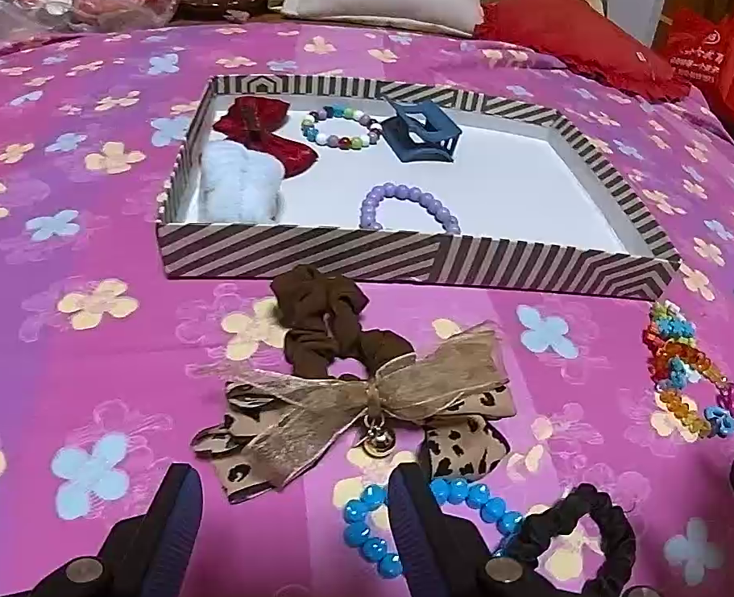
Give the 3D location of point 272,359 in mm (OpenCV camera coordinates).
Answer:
(-44, 29, 229)

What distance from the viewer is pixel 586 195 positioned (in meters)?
0.395

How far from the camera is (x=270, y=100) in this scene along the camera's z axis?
389 mm

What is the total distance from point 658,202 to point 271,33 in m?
0.529

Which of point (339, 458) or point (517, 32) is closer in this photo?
point (339, 458)

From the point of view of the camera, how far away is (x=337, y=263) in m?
0.260

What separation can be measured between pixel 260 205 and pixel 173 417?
0.114 m

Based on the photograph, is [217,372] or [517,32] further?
[517,32]

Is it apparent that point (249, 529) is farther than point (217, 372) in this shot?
No

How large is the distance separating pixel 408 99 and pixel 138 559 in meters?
0.425

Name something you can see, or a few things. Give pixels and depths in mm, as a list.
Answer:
- pink flowered bed cover [14, 308]: 225 mm
- striped tray [375, 271]: 268 mm

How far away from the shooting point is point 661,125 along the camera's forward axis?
2.078 feet

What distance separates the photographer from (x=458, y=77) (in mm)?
556

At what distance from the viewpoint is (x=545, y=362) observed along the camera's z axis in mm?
254

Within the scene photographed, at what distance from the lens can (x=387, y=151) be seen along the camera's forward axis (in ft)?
1.267

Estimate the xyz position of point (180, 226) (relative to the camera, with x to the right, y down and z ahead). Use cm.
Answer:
(-9.1, -3.7, 23.1)

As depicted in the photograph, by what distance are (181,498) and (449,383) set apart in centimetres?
12.3

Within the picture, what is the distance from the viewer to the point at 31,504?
6.11 inches
